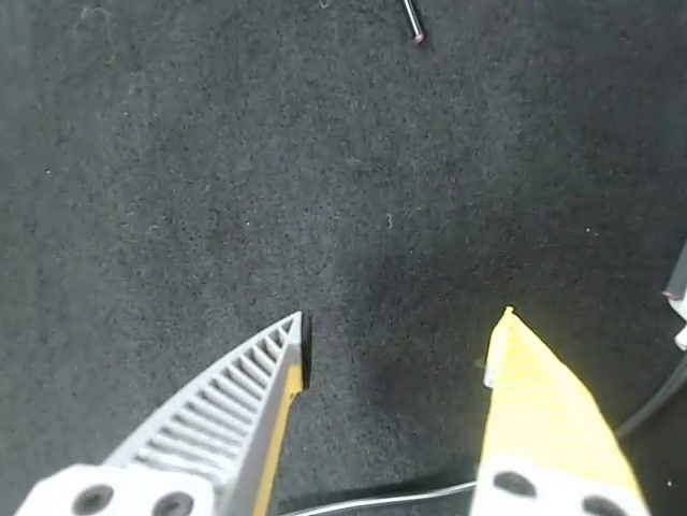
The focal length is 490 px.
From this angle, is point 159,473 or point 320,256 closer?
point 159,473

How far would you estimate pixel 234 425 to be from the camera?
8.9 centimetres

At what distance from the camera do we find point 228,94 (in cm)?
16.5

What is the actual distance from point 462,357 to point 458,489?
0.039 m

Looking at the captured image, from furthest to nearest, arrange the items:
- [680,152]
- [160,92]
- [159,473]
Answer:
[160,92] → [680,152] → [159,473]

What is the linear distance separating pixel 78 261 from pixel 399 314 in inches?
4.36

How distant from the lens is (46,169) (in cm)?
17.3

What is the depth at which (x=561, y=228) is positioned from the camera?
148 millimetres

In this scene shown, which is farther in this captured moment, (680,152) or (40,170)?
(40,170)

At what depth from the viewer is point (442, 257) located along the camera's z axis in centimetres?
15.2

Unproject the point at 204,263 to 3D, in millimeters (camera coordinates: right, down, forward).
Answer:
(-42, 4, 163)

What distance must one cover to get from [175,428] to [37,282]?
11.5 cm

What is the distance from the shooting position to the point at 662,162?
146mm

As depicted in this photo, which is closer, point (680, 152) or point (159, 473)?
point (159, 473)

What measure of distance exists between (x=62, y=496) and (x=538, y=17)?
17.1cm

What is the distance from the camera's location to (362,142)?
0.158 m

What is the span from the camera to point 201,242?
0.163 m

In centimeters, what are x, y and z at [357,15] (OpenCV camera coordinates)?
(0.9, -7.7, 16.1)

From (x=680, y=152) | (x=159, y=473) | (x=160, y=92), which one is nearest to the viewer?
(x=159, y=473)

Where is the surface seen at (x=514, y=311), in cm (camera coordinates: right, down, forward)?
(5.5, 1.8, 14.8)

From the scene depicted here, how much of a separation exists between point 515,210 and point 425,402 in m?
0.065

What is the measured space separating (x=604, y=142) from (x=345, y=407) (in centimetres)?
11.3

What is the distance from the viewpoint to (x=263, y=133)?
163 mm
